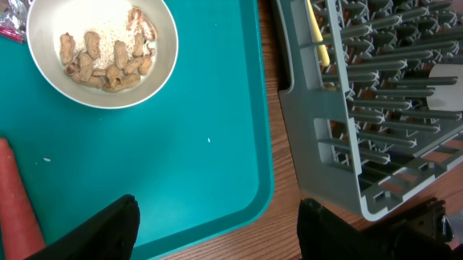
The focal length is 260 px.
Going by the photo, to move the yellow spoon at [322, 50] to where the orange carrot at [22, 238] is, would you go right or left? left
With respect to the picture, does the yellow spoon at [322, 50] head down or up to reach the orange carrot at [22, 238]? down
